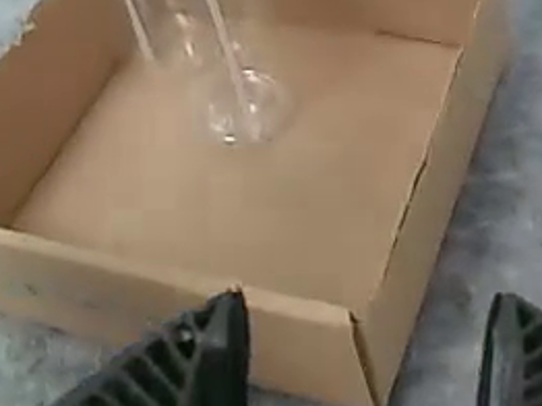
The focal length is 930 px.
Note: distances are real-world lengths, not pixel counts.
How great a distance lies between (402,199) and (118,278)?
0.108 meters

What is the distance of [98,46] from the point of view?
38.2 centimetres

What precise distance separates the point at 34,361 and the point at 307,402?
0.095 m

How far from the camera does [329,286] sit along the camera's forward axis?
0.311 meters

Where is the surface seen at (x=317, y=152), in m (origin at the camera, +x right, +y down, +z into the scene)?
(0.017, -0.019, 0.347)

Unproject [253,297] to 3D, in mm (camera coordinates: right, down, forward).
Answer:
(-5, 25, 249)

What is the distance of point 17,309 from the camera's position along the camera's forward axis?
0.325 m

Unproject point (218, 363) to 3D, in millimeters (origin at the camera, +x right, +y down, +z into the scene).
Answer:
(-6, 20, 117)

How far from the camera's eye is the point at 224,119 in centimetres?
35.5

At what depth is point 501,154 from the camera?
33.0cm

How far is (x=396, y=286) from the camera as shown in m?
0.265

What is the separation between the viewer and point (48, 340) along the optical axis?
32.4 centimetres

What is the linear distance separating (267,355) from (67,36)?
163 mm

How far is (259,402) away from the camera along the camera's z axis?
0.960 ft

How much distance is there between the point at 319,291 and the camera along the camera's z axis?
1.018ft

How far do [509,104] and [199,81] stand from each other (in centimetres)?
11.7
